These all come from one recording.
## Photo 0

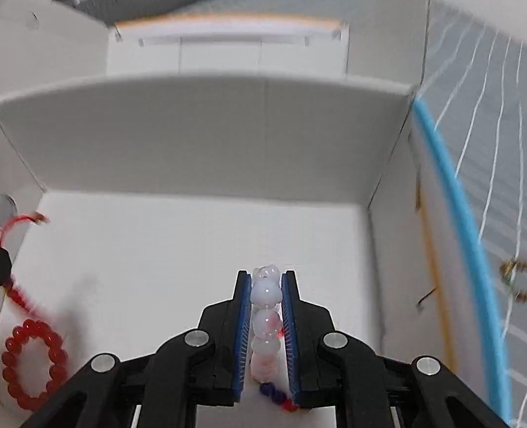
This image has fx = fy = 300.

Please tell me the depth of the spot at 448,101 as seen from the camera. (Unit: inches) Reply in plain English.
I'd estimate 16.2 inches.
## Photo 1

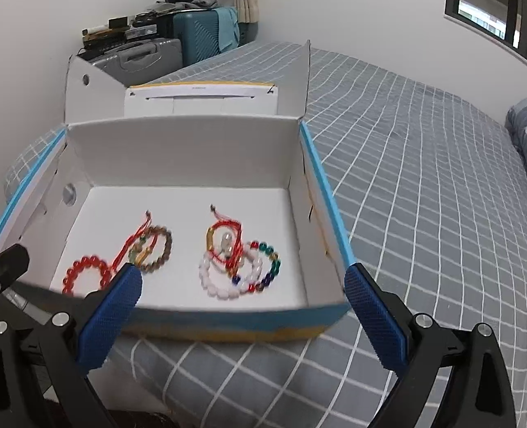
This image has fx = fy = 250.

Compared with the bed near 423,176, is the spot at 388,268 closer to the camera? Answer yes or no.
Yes
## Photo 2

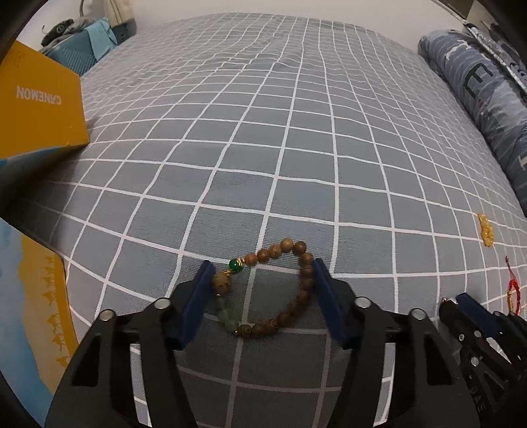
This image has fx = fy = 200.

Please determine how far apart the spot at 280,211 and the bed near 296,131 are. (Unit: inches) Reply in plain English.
Best guess: 3.9 inches.
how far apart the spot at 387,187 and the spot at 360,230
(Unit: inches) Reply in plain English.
It comes to 2.3 inches.
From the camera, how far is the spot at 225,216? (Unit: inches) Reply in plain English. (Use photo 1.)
Roughly 13.2 inches.
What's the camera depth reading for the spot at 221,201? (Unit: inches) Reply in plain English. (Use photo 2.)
Roughly 5.6 inches.
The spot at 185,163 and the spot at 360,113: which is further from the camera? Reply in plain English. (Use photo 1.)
The spot at 360,113.
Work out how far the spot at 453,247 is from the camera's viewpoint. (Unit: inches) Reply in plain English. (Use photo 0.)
The depth is 4.5 inches.
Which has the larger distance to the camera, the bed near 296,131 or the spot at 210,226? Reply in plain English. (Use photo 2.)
That would be the bed near 296,131.
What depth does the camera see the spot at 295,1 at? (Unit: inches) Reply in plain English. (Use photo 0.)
About 27.7 inches.
